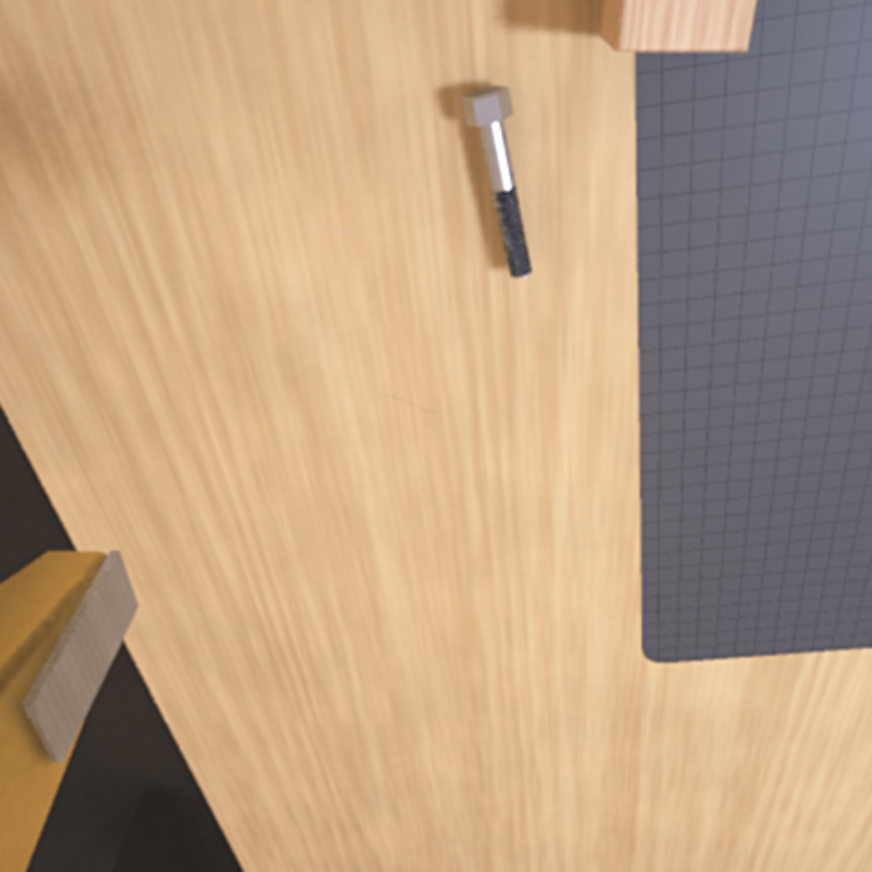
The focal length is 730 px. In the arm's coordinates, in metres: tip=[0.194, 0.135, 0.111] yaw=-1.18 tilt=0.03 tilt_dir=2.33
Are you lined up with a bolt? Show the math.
Bolt: at (500, 169)
Spot straight below the gripper: (521, 159)
Gap right in the picture ~ -0.007 m
Gap up in the picture ~ 0.000 m
Picture right, in the arm's axes = (cos(yaw), sin(yaw)) = (cos(-1.18), sin(-1.18)) = (0.381, -0.925)
Picture up, in the arm's axes = (-sin(yaw), cos(yaw)) = (0.925, 0.381)
Move = gap right * picture right + gap up * picture up = -0.007 * (0.381, -0.925) + 0.000 * (0.925, 0.381) = (-0.003, 0.006) m
New position = tip + move = (0.194, 0.135) + (-0.003, 0.006) = (0.191, 0.141) m
Distance to move = sqrt((-0.003)**2 + 0.006**2) = 0.007 m
Lined up (within 0.02 m)? 0.007 < 0.02, so yes
